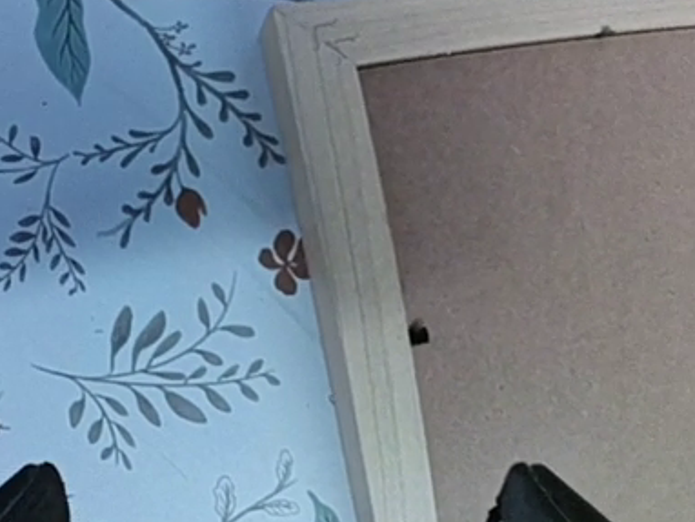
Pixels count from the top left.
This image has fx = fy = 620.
What's the distance from my viewpoint to the surface at (191,362)?
(1) 92mm
(2) 168mm
(2)
Are the camera and the surface at (124,39) less than 350mm apart?
(1) No
(2) Yes
(2)
If you stretched a string from the surface at (441,473) straight to the surface at (270,441), how long would it be?
(1) 31mm
(2) 53mm
(3) 90mm
(2)
Tell me the distance from the camera to the surface at (306,470).
(1) 90mm
(2) 179mm
(2)
What's the distance from my viewpoint to the surface at (279,202)?
(1) 82mm
(2) 40mm
(3) 19mm
(4) 170mm
(4)
